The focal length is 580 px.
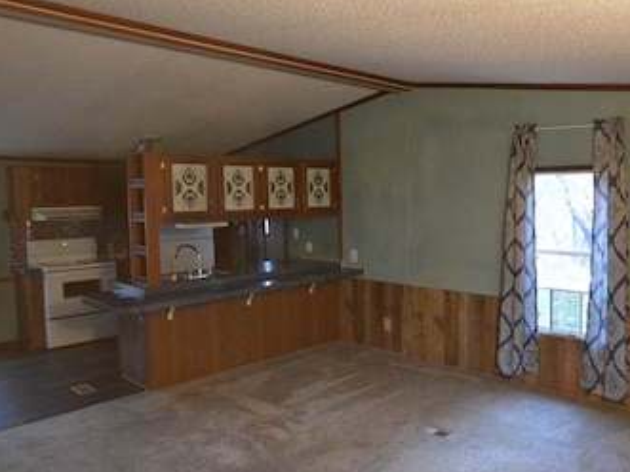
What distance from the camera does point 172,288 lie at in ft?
16.2

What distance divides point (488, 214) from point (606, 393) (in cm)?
166

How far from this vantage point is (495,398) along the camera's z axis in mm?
4350

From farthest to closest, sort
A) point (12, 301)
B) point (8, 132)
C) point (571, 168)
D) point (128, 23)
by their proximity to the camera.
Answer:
point (12, 301), point (8, 132), point (571, 168), point (128, 23)

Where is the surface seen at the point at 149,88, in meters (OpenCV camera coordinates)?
(-1.21, -1.09, 4.40)

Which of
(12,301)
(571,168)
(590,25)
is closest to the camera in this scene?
(590,25)

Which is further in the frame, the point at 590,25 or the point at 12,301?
the point at 12,301

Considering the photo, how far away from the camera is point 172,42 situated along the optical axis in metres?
3.47

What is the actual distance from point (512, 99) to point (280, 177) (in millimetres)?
2256

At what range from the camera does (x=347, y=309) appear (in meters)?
6.07

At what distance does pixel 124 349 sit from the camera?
5.16 meters

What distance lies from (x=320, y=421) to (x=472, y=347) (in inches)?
66.5

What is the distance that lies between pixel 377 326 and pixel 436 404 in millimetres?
1572

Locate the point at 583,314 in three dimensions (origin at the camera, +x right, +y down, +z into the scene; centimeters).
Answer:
(207, 61, 430)

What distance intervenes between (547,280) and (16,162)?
5.56m

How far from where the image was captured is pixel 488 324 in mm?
4881

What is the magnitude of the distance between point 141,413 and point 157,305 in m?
0.84

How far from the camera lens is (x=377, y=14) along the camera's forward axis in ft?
8.35

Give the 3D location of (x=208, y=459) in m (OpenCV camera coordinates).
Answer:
(-0.63, 1.34, 3.52)

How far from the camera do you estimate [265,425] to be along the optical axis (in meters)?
4.01

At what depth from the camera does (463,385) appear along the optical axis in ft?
15.3

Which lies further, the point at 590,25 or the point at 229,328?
the point at 229,328
